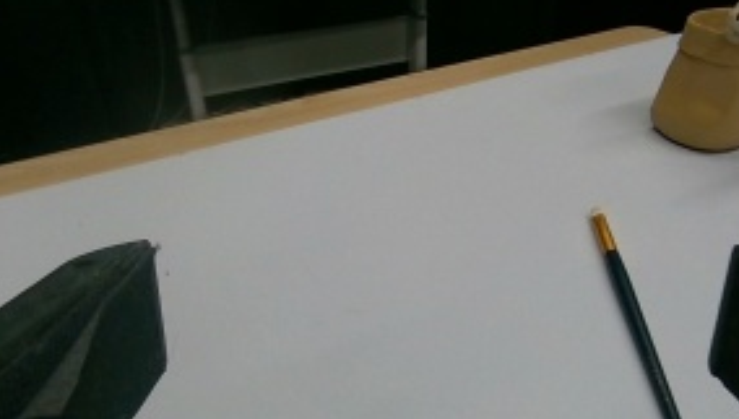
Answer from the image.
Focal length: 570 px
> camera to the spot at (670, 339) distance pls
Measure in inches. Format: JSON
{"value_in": 10}
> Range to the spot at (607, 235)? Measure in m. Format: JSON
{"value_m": 0.30}
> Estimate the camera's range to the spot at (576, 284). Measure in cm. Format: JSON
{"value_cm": 28}
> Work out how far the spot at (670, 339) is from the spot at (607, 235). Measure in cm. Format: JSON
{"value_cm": 7}
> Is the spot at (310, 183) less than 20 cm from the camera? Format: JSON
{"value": false}
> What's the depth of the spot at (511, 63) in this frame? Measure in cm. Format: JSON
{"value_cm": 60}
